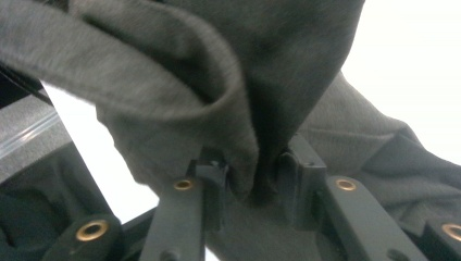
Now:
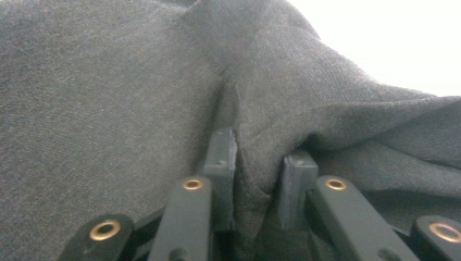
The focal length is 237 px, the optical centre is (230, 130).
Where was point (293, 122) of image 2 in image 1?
[329, 103]
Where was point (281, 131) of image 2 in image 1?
[320, 106]
